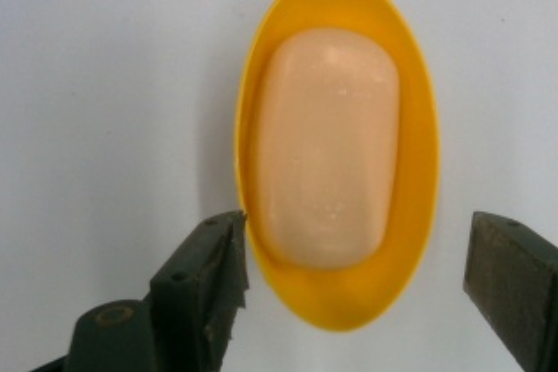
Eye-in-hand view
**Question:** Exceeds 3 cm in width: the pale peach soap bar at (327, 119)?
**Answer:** yes

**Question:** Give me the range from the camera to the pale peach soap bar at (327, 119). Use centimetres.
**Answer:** 15 cm

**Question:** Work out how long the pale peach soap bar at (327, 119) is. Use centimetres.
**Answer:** 9 cm

